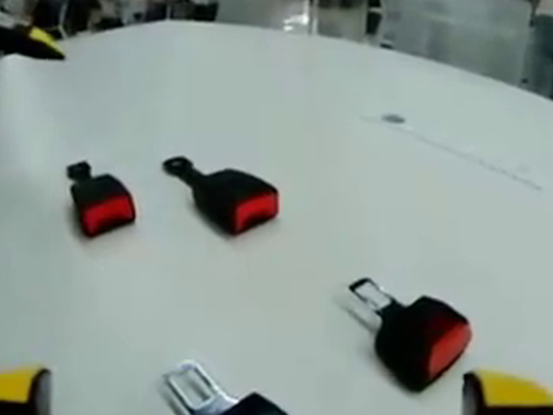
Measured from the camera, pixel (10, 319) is 8.7 inches away.
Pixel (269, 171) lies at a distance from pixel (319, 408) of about 10.7 inches.
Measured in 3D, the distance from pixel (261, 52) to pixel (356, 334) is 35.5 inches.
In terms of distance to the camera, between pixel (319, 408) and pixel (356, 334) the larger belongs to pixel (356, 334).
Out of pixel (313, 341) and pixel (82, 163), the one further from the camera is pixel (82, 163).
